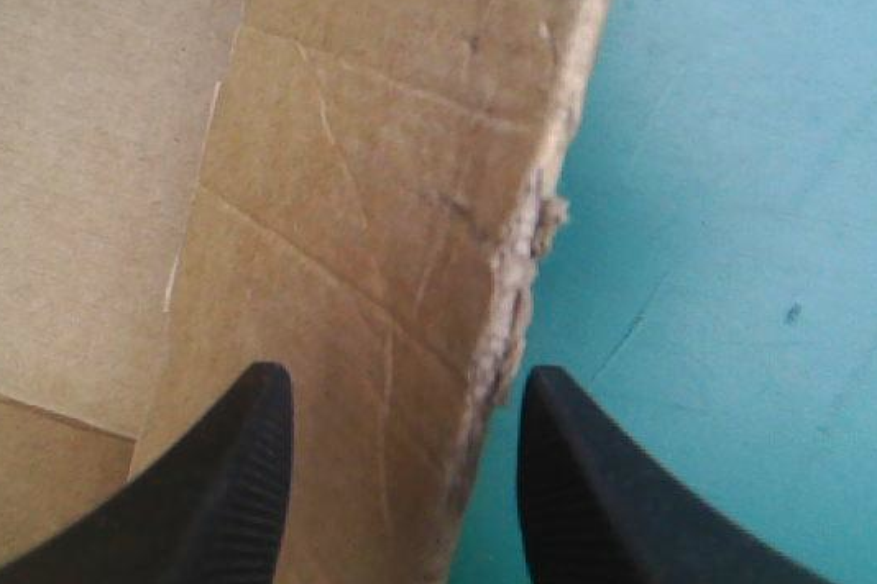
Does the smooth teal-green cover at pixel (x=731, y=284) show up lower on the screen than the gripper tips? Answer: No.
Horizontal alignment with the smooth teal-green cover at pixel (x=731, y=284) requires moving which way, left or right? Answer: That's right.
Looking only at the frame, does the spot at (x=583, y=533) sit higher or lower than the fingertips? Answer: In the frame, the spot at (x=583, y=533) appears lower than the fingertips.
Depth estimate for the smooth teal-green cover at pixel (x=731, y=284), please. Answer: Estimated at 21.1 cm.
